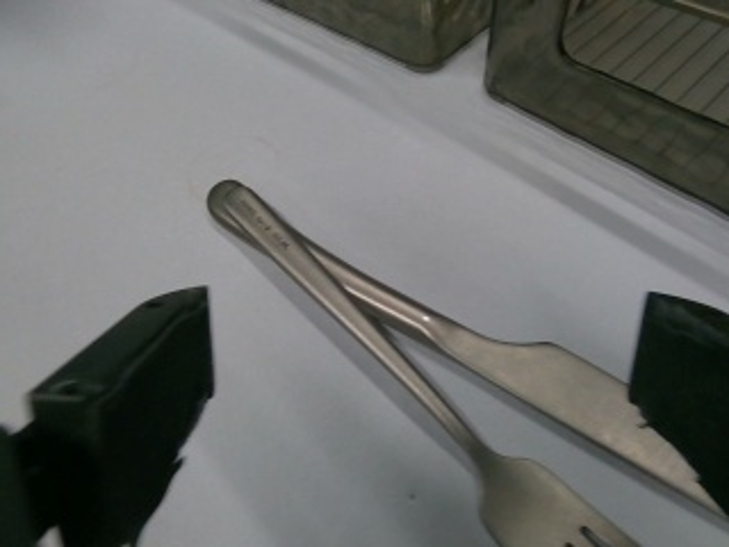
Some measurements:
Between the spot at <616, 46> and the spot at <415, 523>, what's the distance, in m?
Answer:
That's roughly 0.223 m.
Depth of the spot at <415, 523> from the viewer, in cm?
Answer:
12.8 cm or so.
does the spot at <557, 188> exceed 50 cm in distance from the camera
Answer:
No.
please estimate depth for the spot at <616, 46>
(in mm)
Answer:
That's 227 mm.
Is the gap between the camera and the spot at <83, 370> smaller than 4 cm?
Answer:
No.
